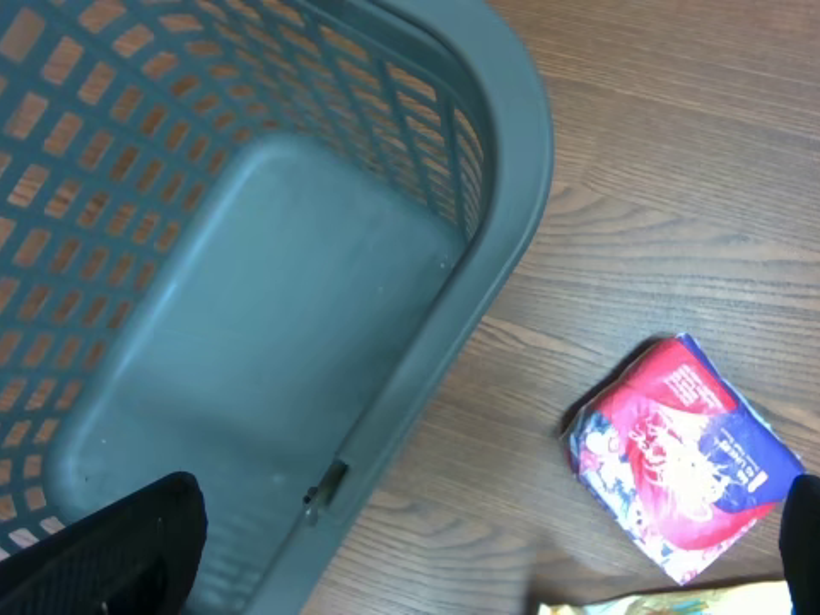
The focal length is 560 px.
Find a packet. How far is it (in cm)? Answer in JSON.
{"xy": [680, 460], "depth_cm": 37.7}
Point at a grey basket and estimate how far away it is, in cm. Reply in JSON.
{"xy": [245, 171], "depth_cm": 45.6}
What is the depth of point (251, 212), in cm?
45.7
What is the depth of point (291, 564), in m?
0.184
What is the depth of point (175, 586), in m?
0.085
